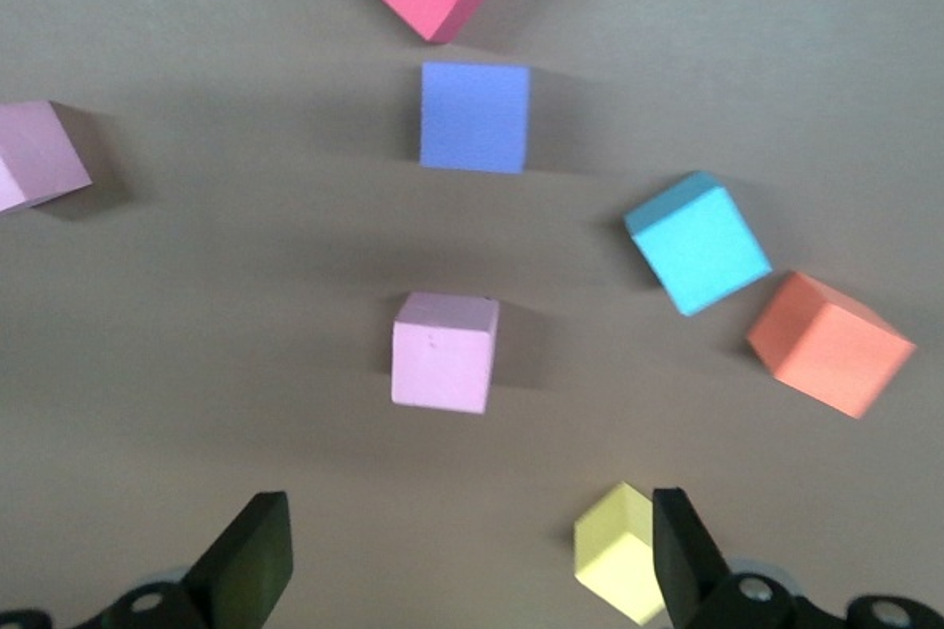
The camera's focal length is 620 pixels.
If image x increased to the left instead, would the x of the pale pink block near (40, 164) minus the x of the red block near (825, 344) be positive or negative?
Answer: positive
On a round trip from its current spot to the red block near (825, 344) and back, does the gripper's return leg head left in the camera view?
Answer: yes
